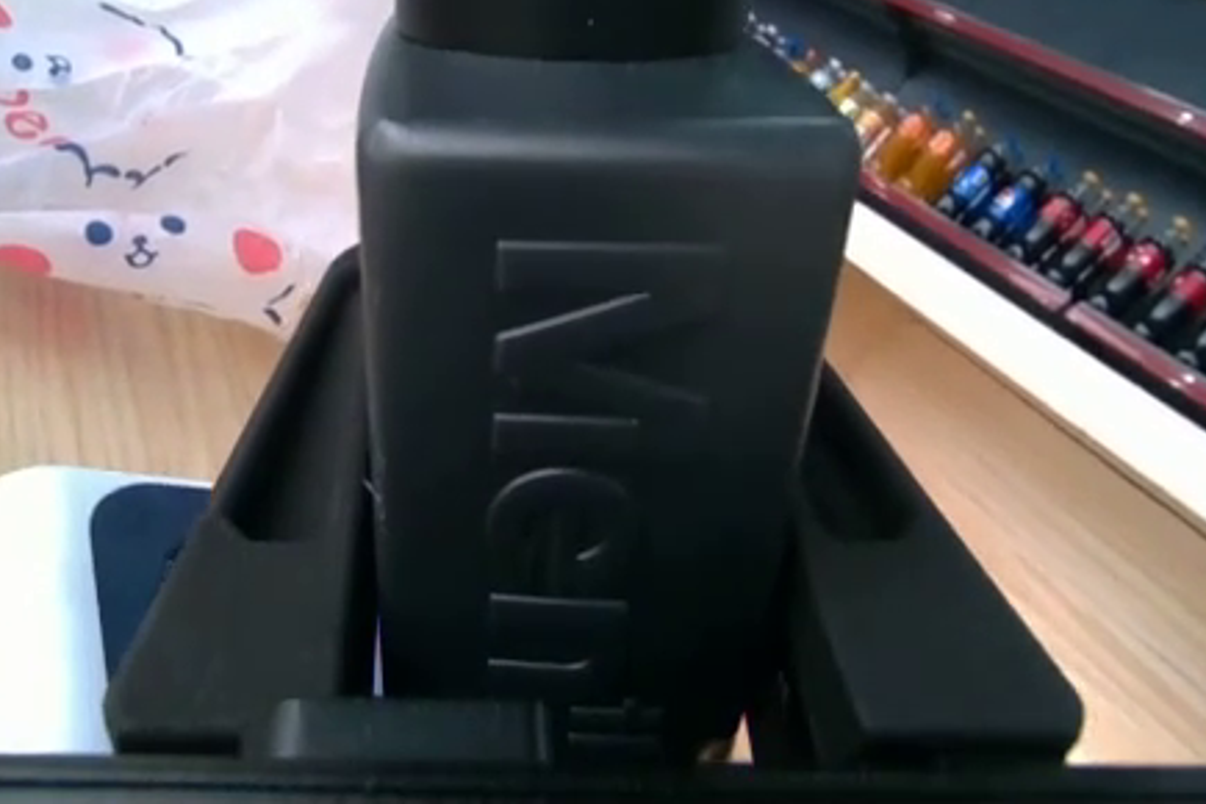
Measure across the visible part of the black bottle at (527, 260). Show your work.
Physical size ≈ 3.4 cm
Edge pixels: (365, 238), (829, 303)
Apparent size = √((829 - 365)² + (303 - 238)²) = 469 px
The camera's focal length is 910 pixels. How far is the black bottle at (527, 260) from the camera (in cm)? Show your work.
Distance = focal length · physical size / apparent size = 910 · 3.4 / 469 = 6.6 cm
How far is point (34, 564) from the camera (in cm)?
11.9
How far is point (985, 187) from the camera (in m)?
1.907
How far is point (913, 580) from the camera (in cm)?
7.6
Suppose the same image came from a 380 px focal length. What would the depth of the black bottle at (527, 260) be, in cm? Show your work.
Distance = focal length · physical size / apparent size = 380 · 3.4 / 469 = 2.8 cm
